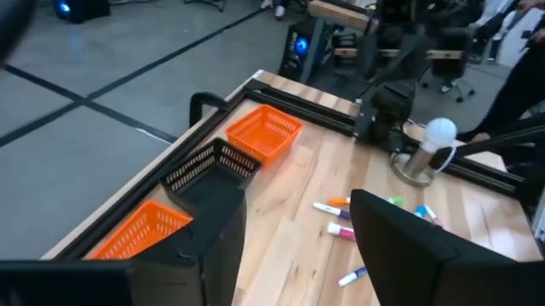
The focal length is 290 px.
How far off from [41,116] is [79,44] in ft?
3.776

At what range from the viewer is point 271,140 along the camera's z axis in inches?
26.44

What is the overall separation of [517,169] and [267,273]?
70.3 cm

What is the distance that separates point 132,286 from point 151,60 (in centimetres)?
295.7

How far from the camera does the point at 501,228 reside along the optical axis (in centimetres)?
58.8

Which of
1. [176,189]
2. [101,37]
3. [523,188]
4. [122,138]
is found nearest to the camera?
[176,189]

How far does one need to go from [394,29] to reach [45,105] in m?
2.274

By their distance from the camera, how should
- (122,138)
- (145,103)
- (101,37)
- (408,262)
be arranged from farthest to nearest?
(101,37), (145,103), (122,138), (408,262)

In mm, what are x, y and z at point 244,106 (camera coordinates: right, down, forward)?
(-73, -123, 756)

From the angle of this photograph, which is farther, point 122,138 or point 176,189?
point 122,138

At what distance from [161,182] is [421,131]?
2.298ft

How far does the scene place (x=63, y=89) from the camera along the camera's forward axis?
208.2 cm

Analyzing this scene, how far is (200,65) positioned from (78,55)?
1035mm

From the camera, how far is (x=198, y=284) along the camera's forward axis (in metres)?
0.058

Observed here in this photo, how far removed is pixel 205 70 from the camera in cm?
268.3

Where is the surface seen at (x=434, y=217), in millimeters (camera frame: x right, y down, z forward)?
(329, 131, 572)

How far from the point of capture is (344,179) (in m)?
0.617

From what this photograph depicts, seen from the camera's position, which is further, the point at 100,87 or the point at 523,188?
the point at 100,87

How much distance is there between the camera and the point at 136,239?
1.376ft

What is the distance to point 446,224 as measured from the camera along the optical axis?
1.871 feet

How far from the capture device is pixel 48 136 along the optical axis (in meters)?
1.706

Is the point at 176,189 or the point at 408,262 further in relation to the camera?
the point at 176,189

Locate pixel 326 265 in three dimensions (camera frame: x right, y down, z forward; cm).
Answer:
(8.7, 18.1, 45.5)
